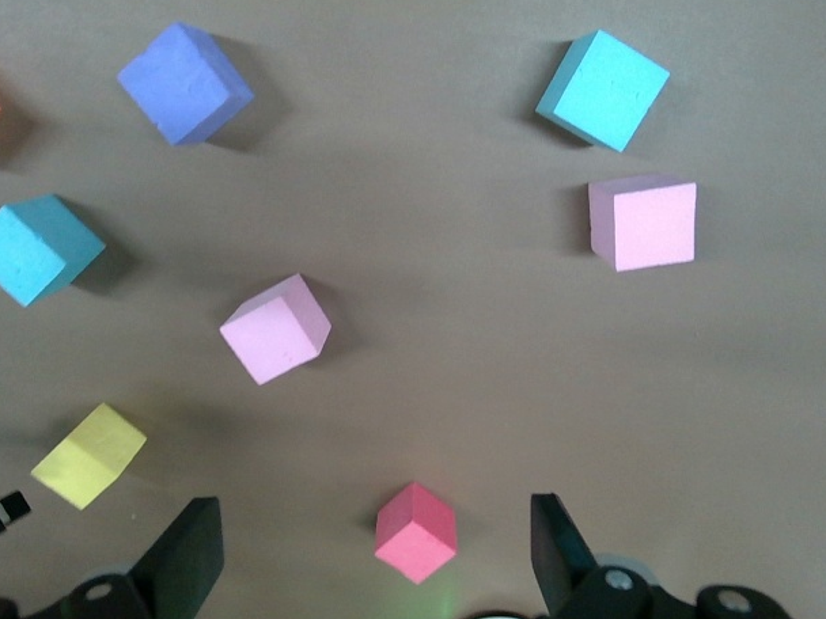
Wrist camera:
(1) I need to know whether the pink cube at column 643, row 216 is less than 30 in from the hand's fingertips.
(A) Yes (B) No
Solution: (A) Yes
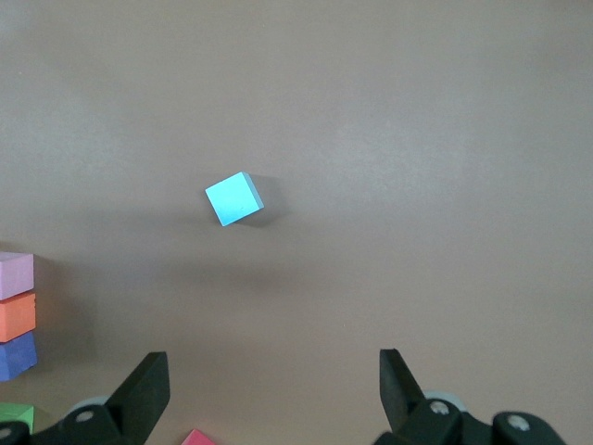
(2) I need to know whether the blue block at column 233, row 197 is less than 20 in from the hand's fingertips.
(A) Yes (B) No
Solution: (A) Yes
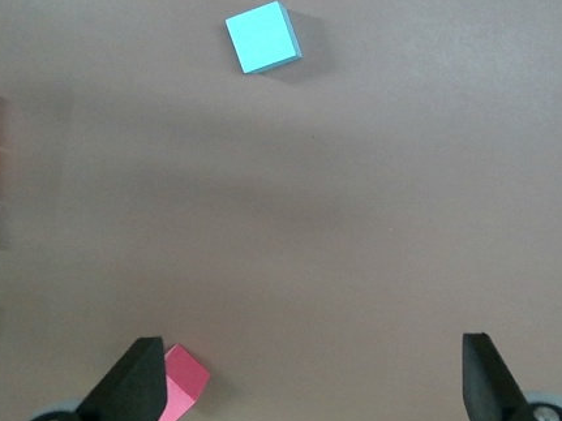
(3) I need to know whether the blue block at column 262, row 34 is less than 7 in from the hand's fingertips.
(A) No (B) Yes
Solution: (A) No
